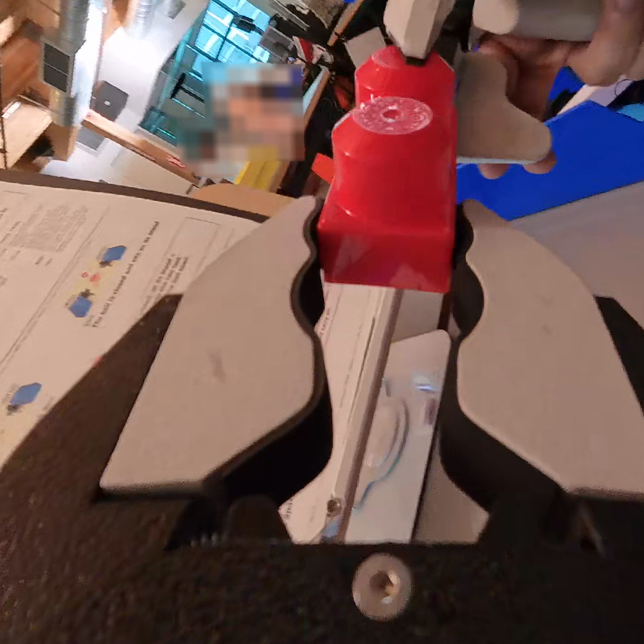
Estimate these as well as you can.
From the viewpoint of this photo, the blue plastic bin at (596,160) is 0.334 metres away.
Given the spot at pixel (453,450) and the spot at pixel (424,469), the farther one from the lens is the spot at pixel (424,469).
Looking through the camera, the spot at pixel (32,224) is about 0.512 metres away.
From where the picture was taken, the spot at pixel (466,286) is about 0.099 metres away.
Comparing the spot at pixel (369,354) with the spot at pixel (225,480), the nearer to the camera is the spot at pixel (225,480).
The spot at pixel (68,236) sits 0.496 metres from the camera.
